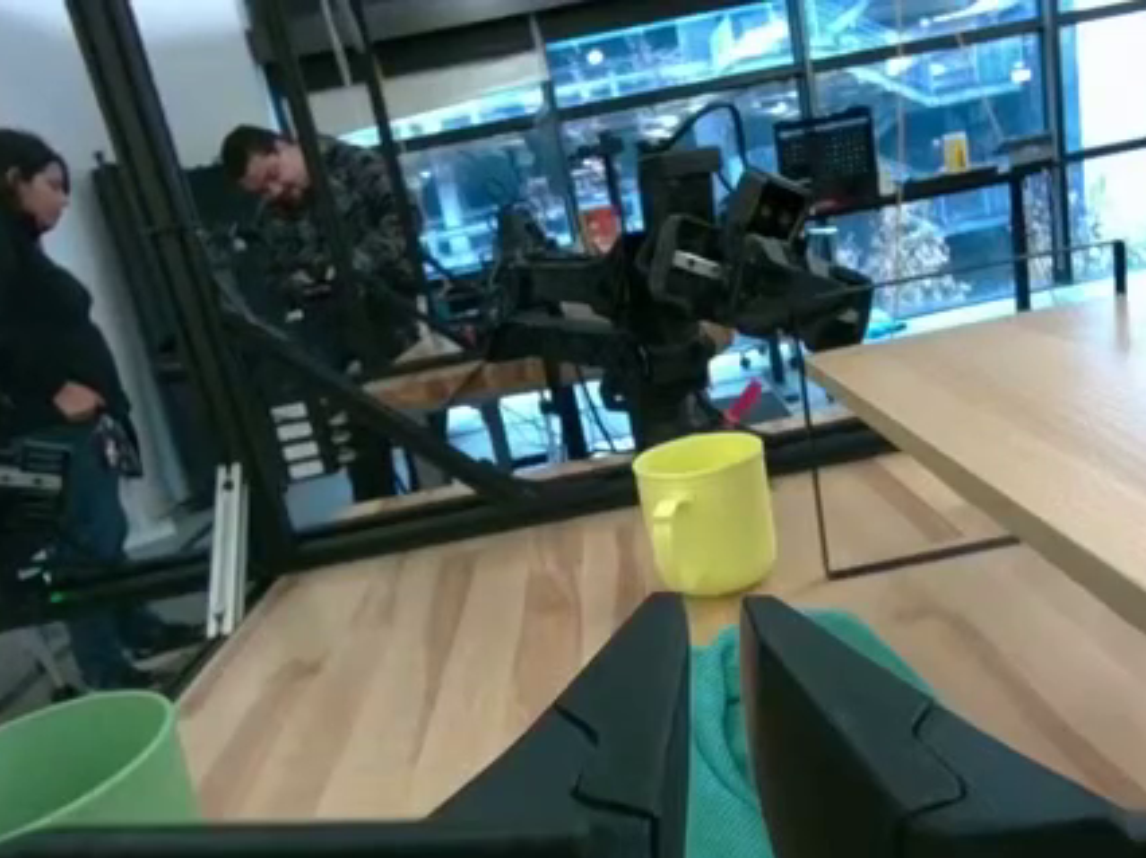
Discarding the one that sits higher in the picture, which of the yellow mug or the green cup is kept?
the green cup
If the photo were a map with north at the top, would the yellow mug be north of the green cup?
yes
Under the convention that brightness falls off with distance from the lens in a depth image, which object shows up more dimly, the green cup or the yellow mug?
the yellow mug
If the yellow mug and the green cup exchange spots in this image, where does the yellow mug sit relative to the green cup, right or left?
left
If we want the green cup and the yellow mug less likely to touch, which way should the yellow mug be nudged sideways in the picture, left or right?
right
